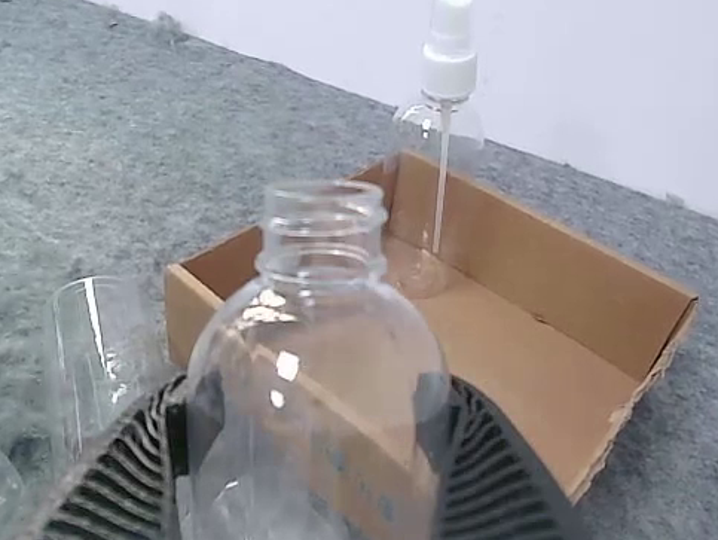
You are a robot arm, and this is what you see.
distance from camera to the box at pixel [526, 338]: 15 in
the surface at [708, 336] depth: 15 in
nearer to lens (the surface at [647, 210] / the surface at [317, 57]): the surface at [647, 210]
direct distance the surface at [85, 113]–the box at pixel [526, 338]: 14 in
